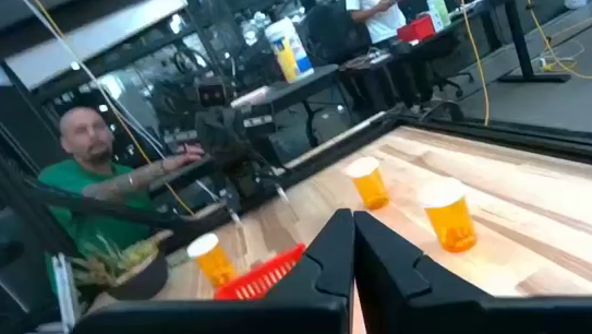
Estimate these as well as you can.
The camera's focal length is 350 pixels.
Operator: Can you tell how much farther the camera is from the surface at (325,127) than from the surface at (53,106), in cm?
Robot: 86
Operator: Can you tell how much farther the camera is from the surface at (76,26) than from the surface at (484,219), in cm?
Robot: 271
Operator: Can you tell how much farther the camera is from the surface at (531,20) than from the surface at (547,260), in cm?
Robot: 333
Operator: What depth does the camera see the surface at (541,262) at, in cm?
Robot: 29
Operator: What's the spatial distance between the surface at (53,106) and the surface at (531,20), in cm?
Robot: 472
Operator: Compute the norm of the vector from the surface at (325,127) to the surface at (547,260). Use cm.
Robot: 365
